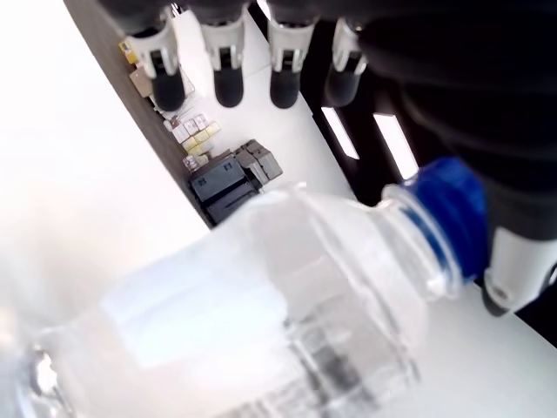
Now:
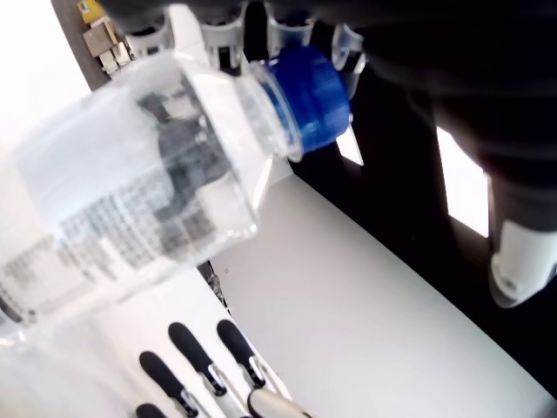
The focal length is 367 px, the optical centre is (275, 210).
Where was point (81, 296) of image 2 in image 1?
out of view
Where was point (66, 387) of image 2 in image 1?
out of view
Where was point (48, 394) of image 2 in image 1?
out of view
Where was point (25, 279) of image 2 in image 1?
out of view
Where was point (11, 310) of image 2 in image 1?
out of view
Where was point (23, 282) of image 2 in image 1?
out of view
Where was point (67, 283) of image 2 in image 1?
out of view
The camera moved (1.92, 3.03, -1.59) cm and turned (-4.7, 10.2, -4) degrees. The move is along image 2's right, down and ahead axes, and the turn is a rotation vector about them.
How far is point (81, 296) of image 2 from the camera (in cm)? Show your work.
Same point in image 1: out of view, so can't triangulate
Depth ~ 7.7 cm
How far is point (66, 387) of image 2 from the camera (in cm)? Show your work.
Same point in image 1: out of view, so can't triangulate
Depth ~ 11.3 cm
